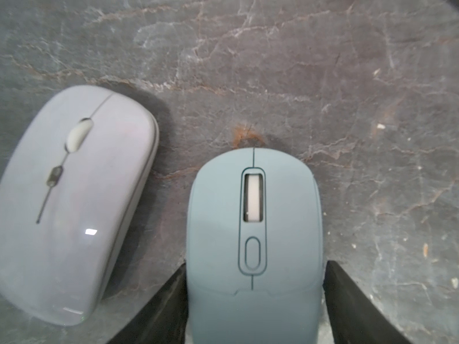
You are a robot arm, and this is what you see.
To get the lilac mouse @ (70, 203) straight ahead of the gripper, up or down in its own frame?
To aim directly at the lilac mouse @ (70, 203), the end effector must shift, in its own frame, up.

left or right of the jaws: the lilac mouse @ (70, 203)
To grasp the lilac mouse @ (70, 203), the jaws have to slide left.

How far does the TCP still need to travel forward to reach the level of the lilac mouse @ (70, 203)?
Ignoring sideways offset, the lilac mouse @ (70, 203) is ahead of the fingertips along the gripper's axis by 5 mm.

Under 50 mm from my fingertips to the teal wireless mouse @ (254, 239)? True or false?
true

